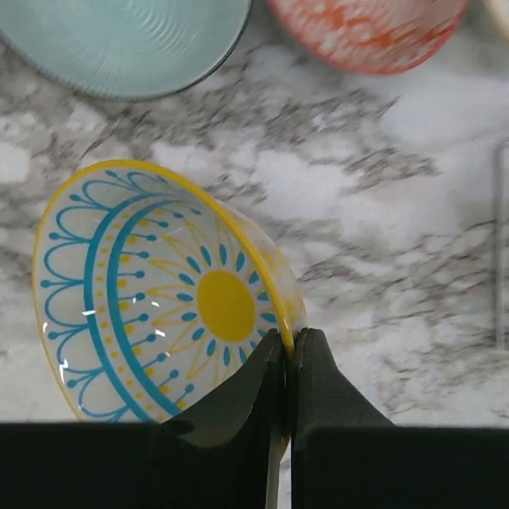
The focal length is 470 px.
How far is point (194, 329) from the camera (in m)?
0.191
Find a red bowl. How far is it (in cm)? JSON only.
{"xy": [368, 31], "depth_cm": 27.0}
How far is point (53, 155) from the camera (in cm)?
24.3
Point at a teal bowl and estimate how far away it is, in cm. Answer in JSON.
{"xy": [112, 43], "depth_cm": 22.7}
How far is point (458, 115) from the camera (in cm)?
31.7
